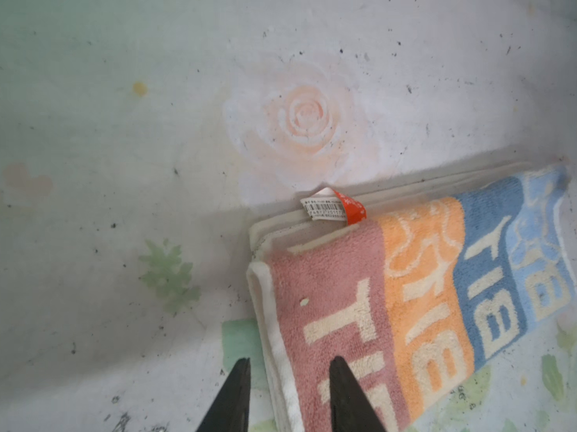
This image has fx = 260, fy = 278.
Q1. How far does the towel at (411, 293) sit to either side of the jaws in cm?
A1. 7.2 cm right

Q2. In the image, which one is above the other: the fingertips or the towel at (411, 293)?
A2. the towel at (411, 293)

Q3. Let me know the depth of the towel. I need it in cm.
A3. 15.3 cm

